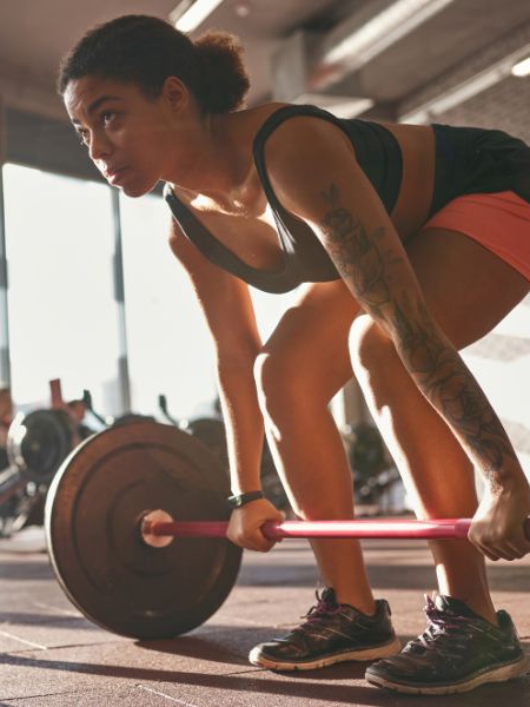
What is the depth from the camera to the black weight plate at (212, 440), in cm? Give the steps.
Edge pixels: (187, 424), (228, 462)
Real span across the view ≈ 30.6 cm
Span in pixels = √((228 - 187)² + (462 - 424)²) = 56 px
Focal length ≈ 910 px
Depth = focal length × real span / span in pixels = 910 × 30.6 / 56 = 497.2 cm
